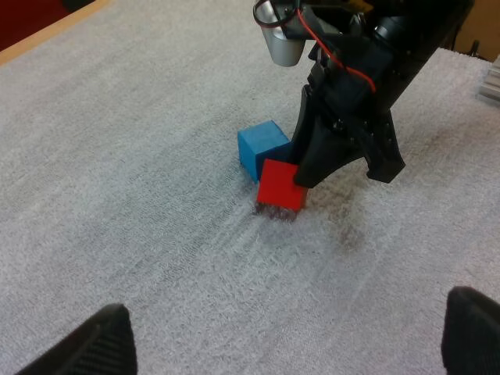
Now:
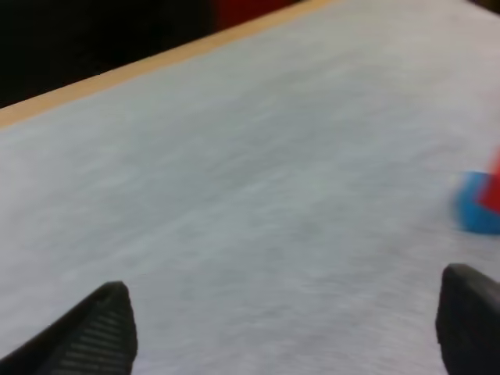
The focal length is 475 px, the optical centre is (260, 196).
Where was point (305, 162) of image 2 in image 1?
[81, 160]
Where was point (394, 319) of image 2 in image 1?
[190, 282]
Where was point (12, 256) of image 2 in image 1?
out of view
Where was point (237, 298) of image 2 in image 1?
[30, 317]
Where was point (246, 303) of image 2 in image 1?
[40, 319]
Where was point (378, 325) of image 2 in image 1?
[177, 292]
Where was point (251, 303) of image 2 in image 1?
[46, 317]
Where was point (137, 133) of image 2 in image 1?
out of view
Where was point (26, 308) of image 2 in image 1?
out of view
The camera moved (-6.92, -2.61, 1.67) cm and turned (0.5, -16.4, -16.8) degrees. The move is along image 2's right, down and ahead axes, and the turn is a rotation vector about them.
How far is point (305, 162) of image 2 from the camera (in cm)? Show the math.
Same point in image 1: (81, 160)
Lens distortion: small
With the camera's turn undone = (81, 160) rotated by (-0.5, 16.4, 16.8) degrees = (239, 138)
Shift in x = 239 − 305 = -66 px
Pixels from centre = 239 − 260 = -21 px
Depth = (focal length × move right − pixels from centre × move ahead) ÷ shift = (475 × (-6.92) − (-21) × 1.67) ÷ (-66) = (-3287 − (-35.07)) ÷ (-66) = -3251.93 ÷ (-66) = 49.3 cm
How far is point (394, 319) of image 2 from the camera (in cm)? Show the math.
Same point in image 1: (190, 282)
Lens distortion: small
With the camera's turn undone = (190, 282) rotated by (-0.5, 16.4, 16.8) degrees = (302, 282)
Shift in x = 302 − 394 = -92 px
Pixels from centre = 302 − 260 = 42 px
Depth = (focal length × move right − pixels from centre × move ahead) ÷ shift = (475 × (-6.92) − 42 × 1.67) ÷ (-92) = (-3287 − 70.14) ÷ (-92) = -3357.14 ÷ (-92) = 36.5 cm
